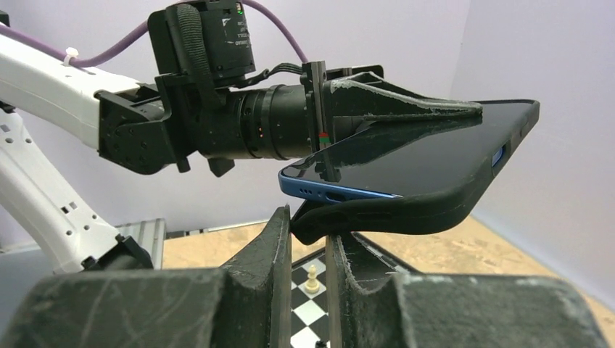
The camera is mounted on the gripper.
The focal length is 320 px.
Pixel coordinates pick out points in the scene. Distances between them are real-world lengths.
Euclidean pixel column 219, row 35–pixel column 276, row 227 ... 0.17 meters.
farther item, pixel column 72, row 162 vs pixel column 376, row 179 ... Pixel column 72, row 162.
true distance pixel column 72, row 162 to pixel column 289, row 55 ... 0.47 meters.
depth excess of pixel column 219, row 35 over pixel column 276, row 227 ... 0.11 meters.
pixel column 289, row 55 observed depth ... 0.65 meters.
pixel column 376, row 179 to pixel column 502, row 72 dist ... 0.74 meters.
pixel column 502, row 72 camera range ... 0.68 meters.
depth to pixel column 64, row 16 ... 0.51 meters.
